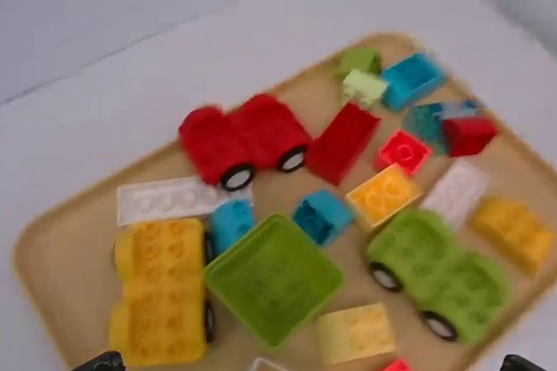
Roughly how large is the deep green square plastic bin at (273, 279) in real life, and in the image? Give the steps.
Real span ≈ 6.4 cm
Opposite edges: (235, 314), (312, 242)
Apparent span = √((312 − 235)² + (314 − 242)²) = 105 px
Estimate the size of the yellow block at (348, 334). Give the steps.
Real span ≈ 4.8 cm
Opposite edges: (319, 340), (390, 326)
Apparent span = √((390 − 319)² + (340 − 326)²) = 72 px
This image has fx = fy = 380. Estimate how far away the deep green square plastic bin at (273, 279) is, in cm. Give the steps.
Depth = focal length × real span / apparent span = 380 × 6.4 / 105 = 23.2 cm
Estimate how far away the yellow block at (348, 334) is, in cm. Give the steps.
Depth = focal length × real span / apparent span = 380 × 4.8 / 72 = 25.3 cm
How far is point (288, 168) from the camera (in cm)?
30.1
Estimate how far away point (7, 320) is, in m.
0.255
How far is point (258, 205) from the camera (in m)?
0.296
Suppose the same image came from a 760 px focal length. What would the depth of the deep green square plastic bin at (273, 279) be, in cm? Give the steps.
Depth = focal length × real span / apparent span = 760 × 6.4 / 105 = 46.3 cm
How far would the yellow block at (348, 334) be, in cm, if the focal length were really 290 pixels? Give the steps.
Depth = focal length × real span / apparent span = 290 × 4.8 / 72 = 19.3 cm
